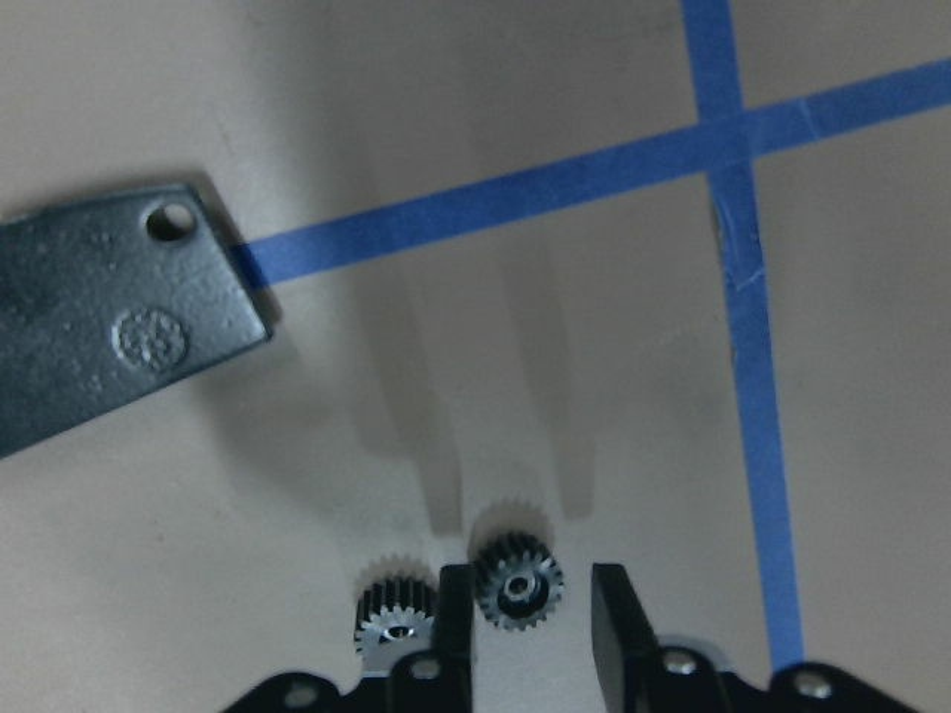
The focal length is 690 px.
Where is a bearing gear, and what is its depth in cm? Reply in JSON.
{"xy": [520, 580], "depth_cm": 17.5}
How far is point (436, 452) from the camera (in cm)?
16.5
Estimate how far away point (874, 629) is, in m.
0.199
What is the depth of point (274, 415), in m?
0.157
